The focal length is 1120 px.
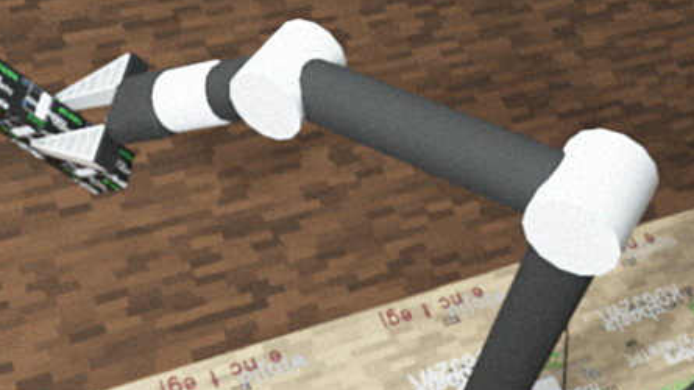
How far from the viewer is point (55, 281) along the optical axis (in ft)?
6.215

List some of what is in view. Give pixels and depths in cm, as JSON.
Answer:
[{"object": "box", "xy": [27, 116], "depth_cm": 102.7}]

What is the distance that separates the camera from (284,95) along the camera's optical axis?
853 millimetres

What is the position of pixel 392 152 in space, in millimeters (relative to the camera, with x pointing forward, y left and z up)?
(821, -33, 32)

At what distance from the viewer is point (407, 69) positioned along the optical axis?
7.716 feet

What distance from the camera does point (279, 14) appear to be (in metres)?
2.340

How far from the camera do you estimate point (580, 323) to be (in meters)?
1.344

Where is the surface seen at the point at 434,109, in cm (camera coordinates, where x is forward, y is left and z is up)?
(80.4, -6.2, 6.1)

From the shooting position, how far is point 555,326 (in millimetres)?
834

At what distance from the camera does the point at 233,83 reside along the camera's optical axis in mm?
876

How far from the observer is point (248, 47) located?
227.1 centimetres
